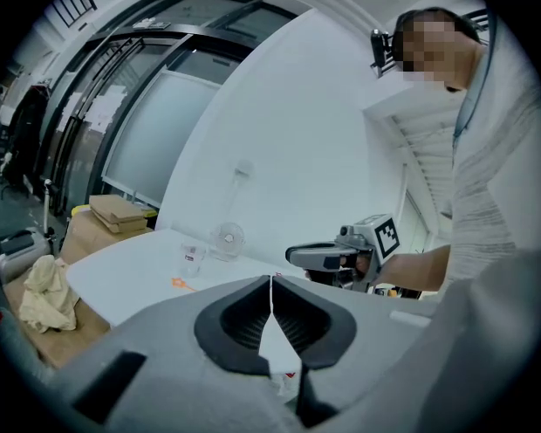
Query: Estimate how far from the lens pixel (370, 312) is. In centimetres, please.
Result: 4.9
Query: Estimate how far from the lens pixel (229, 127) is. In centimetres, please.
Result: 69.2
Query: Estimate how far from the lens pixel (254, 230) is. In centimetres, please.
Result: 82.6
